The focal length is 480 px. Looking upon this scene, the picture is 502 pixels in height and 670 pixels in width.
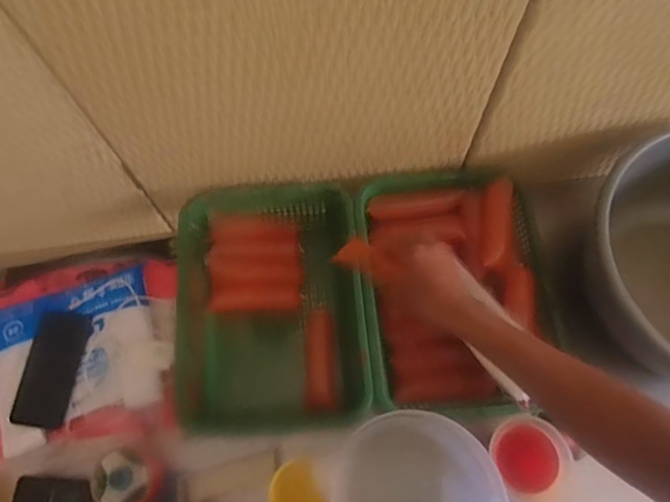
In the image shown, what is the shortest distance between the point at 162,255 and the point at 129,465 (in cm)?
31.7

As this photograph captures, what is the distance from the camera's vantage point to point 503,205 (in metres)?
0.722

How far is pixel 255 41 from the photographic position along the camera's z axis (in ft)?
1.641

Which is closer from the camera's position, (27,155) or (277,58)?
(277,58)

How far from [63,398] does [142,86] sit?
0.468 m

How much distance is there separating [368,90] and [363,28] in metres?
0.094

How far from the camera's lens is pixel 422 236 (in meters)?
0.622

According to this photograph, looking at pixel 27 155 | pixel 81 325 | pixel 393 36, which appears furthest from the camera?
pixel 81 325

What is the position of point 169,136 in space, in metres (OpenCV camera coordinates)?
(-0.222, -0.153, 0.640)

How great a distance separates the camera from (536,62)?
55.3 centimetres

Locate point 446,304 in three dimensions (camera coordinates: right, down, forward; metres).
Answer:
(0.123, 0.060, 0.538)

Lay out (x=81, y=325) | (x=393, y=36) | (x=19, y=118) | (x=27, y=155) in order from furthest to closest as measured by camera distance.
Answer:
(x=81, y=325)
(x=27, y=155)
(x=19, y=118)
(x=393, y=36)

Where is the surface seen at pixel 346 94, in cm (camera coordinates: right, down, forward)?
(1.4, -19.0, 58.5)

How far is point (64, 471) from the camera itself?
67.1 cm

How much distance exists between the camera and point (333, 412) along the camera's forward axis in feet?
2.246

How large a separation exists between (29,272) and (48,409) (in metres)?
0.225

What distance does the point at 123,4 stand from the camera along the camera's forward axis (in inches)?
17.76

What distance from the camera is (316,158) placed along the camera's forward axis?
71.2cm

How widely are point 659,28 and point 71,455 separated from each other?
0.909m

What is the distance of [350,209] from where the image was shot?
72.3cm

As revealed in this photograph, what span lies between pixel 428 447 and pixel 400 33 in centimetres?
47.5

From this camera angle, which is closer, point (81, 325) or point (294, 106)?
point (294, 106)

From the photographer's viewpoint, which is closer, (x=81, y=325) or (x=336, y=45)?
(x=336, y=45)
